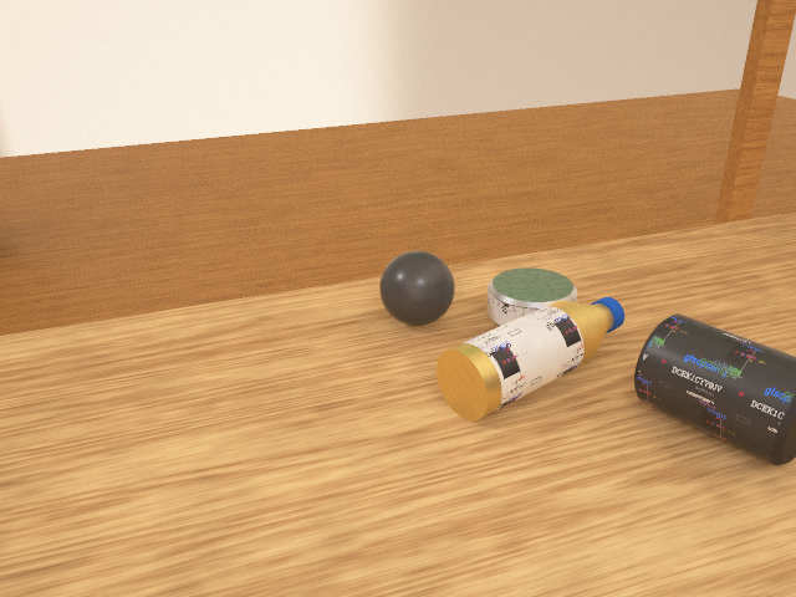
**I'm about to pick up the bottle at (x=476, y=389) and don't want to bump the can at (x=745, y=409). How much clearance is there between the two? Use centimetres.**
Approx. 5 centimeters

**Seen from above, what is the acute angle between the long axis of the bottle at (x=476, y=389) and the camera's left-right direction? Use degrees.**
Approx. 38°

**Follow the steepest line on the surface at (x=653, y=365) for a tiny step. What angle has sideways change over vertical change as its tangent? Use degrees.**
Approx. 22°

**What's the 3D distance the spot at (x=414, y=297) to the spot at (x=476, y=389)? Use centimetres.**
Approx. 14 centimeters

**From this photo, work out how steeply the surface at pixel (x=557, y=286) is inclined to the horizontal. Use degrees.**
Approx. 0°

